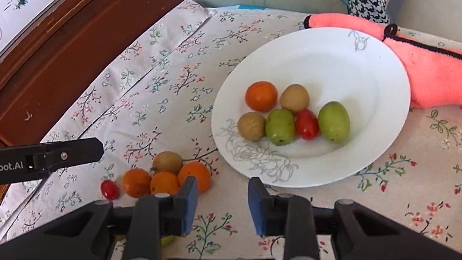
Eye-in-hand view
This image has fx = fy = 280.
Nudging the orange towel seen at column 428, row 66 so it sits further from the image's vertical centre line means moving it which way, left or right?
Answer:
Right
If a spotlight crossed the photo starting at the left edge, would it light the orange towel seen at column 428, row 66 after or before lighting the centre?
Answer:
After
